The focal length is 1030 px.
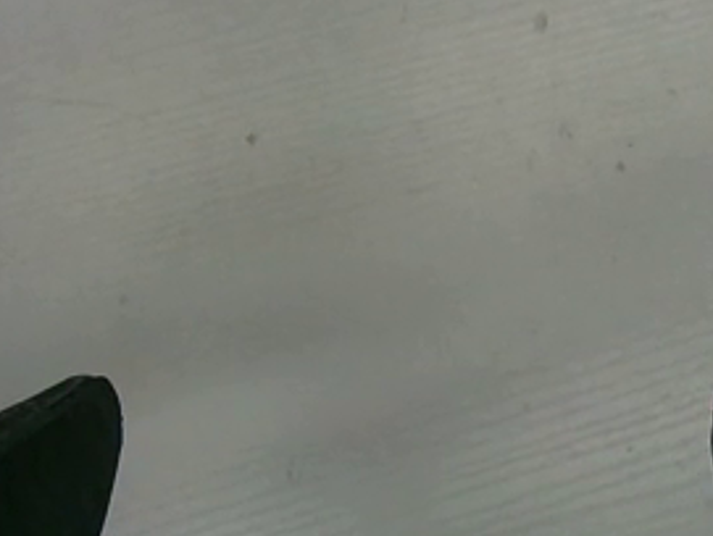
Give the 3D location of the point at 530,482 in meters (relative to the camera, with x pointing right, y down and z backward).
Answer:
(0.049, 0.061, -0.286)

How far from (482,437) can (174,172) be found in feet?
0.364

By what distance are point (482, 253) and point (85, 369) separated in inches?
4.40

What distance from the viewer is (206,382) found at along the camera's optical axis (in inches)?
11.18

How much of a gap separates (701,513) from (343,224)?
132 millimetres

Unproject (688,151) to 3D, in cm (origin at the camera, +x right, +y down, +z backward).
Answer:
(9.3, -3.3, -28.1)

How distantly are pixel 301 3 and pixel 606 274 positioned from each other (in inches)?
4.38

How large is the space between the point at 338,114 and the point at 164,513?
119mm

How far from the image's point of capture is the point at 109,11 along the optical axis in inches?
10.93

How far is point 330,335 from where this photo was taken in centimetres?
28.3

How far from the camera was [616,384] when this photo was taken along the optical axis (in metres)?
0.285

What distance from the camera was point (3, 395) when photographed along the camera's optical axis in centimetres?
28.4

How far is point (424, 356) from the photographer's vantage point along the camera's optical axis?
0.284m

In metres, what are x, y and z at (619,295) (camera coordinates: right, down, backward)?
(0.074, 0.008, -0.283)

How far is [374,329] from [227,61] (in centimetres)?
8.2

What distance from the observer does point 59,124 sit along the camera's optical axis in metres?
0.279

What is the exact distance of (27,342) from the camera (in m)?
0.283

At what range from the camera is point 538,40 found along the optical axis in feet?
0.915
